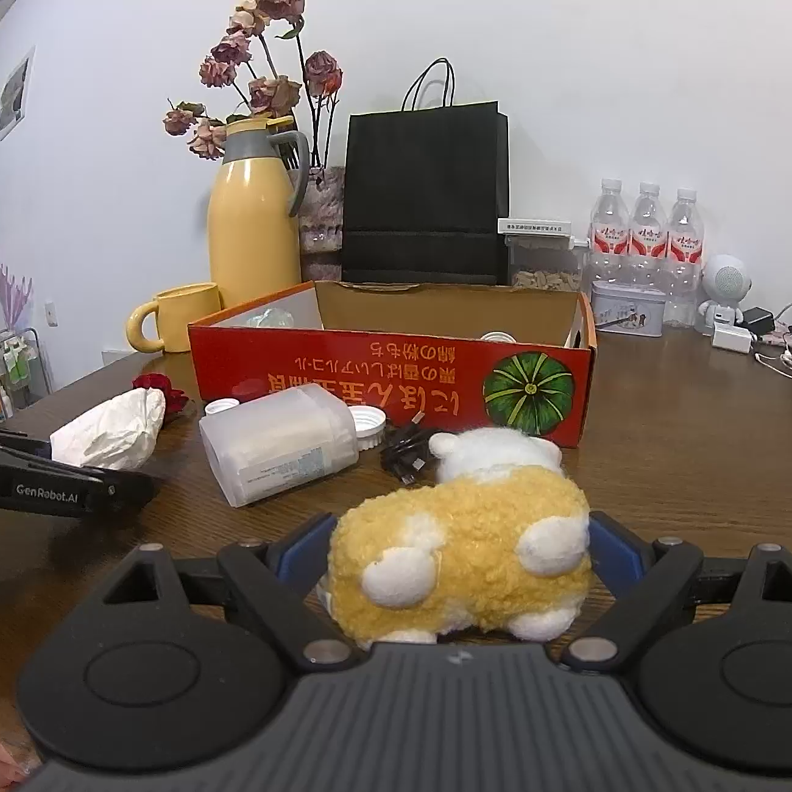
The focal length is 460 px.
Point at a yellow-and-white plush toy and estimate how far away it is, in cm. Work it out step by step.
Position in the image: (488, 548)
Edges: (331, 539), (587, 533)
Span in pixels = sqrt((587 - 331)^2 + (539 - 533)^2) = 256 px
Physical span: about 7.2 cm
Depth = focal length * physical span / span in pixels = 460 * 7.2 / 256 = 12.9 cm
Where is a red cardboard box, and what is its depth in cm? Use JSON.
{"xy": [404, 350], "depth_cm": 29.8}
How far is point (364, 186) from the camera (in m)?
0.645
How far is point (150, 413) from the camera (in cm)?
23.3
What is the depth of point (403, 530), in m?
0.119
